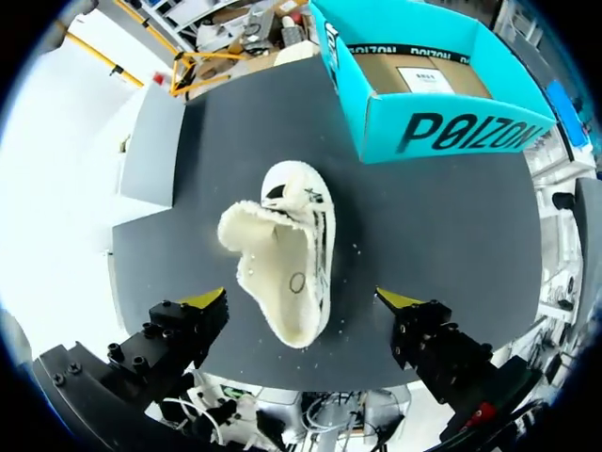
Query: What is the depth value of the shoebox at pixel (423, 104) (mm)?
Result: approx. 139 mm
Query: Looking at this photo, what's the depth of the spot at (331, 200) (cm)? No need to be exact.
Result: approx. 29 cm
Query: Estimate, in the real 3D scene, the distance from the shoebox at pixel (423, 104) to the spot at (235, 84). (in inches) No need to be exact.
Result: approx. 16 in
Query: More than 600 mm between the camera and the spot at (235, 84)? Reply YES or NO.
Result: NO
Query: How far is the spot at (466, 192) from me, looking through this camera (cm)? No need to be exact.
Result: approx. 24 cm
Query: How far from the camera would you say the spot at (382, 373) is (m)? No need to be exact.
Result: approx. 0.24 m
